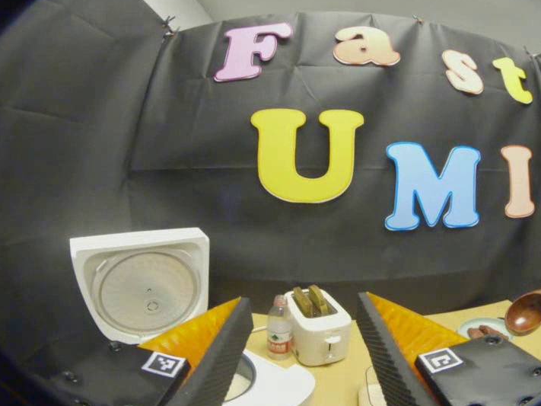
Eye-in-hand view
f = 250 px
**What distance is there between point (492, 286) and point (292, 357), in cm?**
about 84.2 cm

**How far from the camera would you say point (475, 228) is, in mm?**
about 633 mm

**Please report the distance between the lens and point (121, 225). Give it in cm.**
about 81.1 cm

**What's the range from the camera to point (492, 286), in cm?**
about 61.6 cm

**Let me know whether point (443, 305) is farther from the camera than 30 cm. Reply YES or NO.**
YES

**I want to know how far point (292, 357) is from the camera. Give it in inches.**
about 22.5 in

